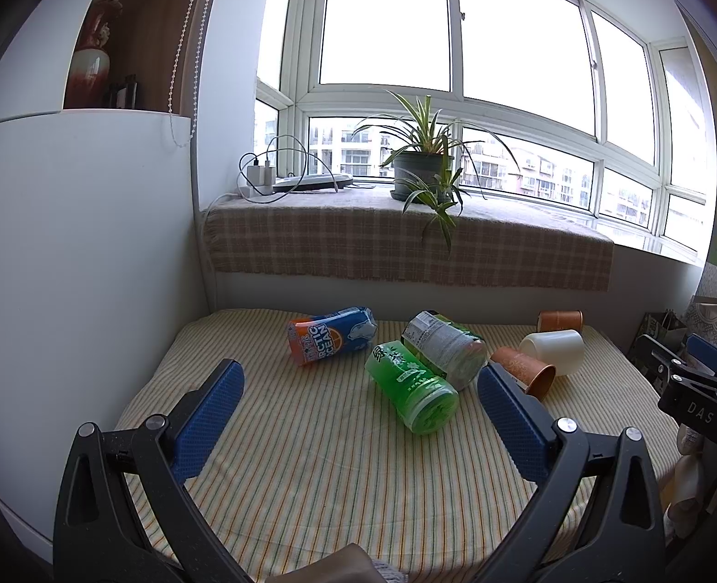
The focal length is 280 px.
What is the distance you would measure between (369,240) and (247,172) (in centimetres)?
40.9

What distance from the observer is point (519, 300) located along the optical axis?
545mm

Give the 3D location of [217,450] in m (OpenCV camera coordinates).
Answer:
(-0.155, 0.176, 0.248)

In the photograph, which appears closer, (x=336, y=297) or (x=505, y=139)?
(x=336, y=297)

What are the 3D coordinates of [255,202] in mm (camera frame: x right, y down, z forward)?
(-216, -186, 548)

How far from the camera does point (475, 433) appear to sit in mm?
289

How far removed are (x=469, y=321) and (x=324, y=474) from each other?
438 millimetres

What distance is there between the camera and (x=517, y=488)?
0.689 ft

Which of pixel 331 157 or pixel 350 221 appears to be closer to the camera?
pixel 350 221

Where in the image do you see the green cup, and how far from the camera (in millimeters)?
[410,390], 285 millimeters

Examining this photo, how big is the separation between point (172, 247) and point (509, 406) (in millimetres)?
560

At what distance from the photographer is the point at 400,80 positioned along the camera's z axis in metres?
1.001

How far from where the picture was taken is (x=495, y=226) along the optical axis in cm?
48.6

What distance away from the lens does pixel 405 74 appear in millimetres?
986

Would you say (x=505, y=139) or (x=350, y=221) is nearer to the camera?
(x=350, y=221)

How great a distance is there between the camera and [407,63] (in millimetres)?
958

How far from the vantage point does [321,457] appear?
0.864 feet

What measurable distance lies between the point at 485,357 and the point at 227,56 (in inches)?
32.26

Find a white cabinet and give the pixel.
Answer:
(82, 292)
